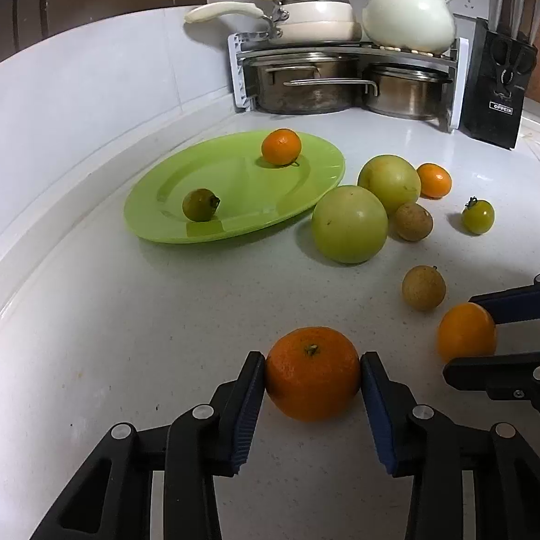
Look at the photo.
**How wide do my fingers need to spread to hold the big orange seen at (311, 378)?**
Approximately 3.8 centimeters.

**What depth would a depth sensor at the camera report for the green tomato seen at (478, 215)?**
Estimated at 18.9 centimeters.

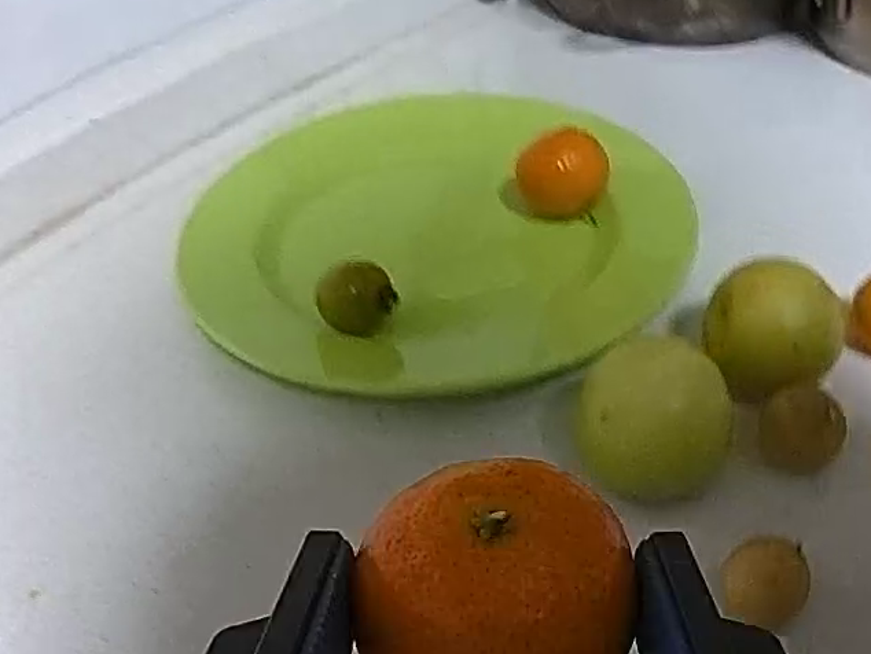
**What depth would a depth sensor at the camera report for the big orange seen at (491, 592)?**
Estimated at 10.3 centimeters.

